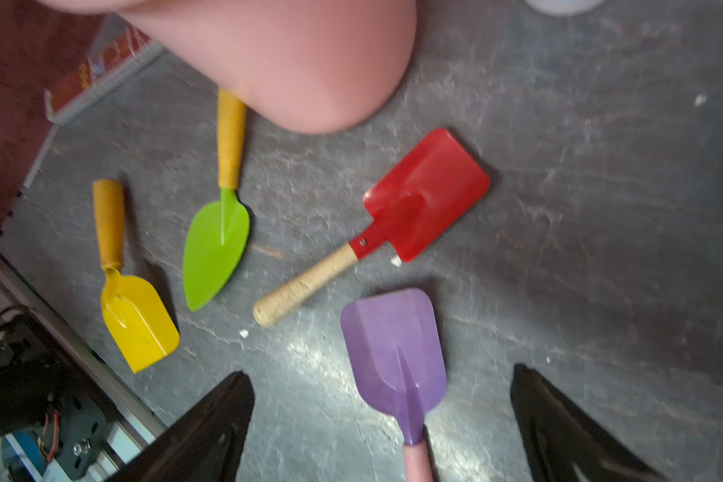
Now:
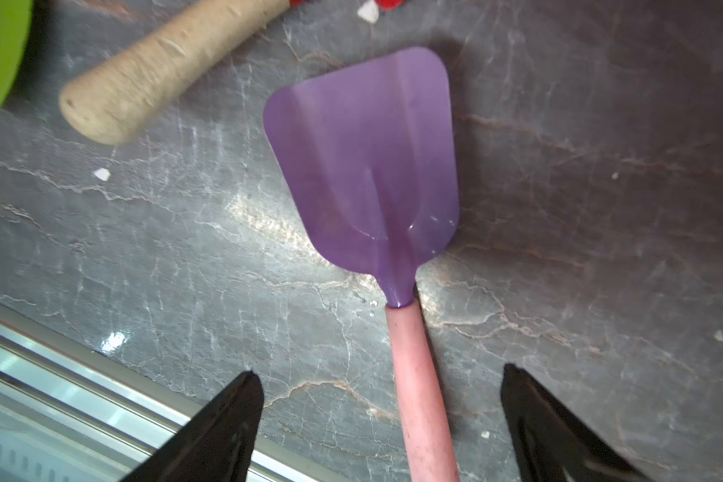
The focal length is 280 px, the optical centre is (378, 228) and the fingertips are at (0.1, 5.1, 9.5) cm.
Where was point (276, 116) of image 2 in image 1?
[346, 315]
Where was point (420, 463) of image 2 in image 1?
out of view
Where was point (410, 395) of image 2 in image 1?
out of view
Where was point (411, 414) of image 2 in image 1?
out of view
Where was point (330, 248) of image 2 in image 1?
[369, 394]
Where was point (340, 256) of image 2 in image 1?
[374, 401]
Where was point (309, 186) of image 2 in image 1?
[359, 354]
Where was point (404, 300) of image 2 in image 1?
[415, 439]
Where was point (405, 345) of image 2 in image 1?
[415, 478]
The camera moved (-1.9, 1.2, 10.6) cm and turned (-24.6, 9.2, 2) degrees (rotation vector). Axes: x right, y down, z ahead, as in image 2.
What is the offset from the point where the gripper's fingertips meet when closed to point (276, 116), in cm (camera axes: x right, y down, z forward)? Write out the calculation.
In image 1: (346, 315)
Lens distortion: small, but non-square pixels can throw off triangulation
Depth ≈ 11.1 cm
Right of the camera ≈ -4.1 cm
Down from the camera ≈ -4.1 cm
Offset = (right, down, depth) - fingertips = (-4.1, -4.1, 11.1) - (0.1, 5.1, 9.5) = (-4.2, -9.2, 1.6) cm
Would closing now pinch that exact spot? no
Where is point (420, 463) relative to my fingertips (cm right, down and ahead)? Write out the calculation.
In image 1: out of view, so can't triangulate
Depth ≈ 14.1 cm
Right of the camera ≈ 2.1 cm
Down from the camera ≈ 11.1 cm
Offset = (right, down, depth) - fingertips = (2.1, 11.1, 14.1) - (0.1, 5.1, 9.5) = (2.0, 6.0, 4.6) cm
Would closing now pinch that exact spot? no
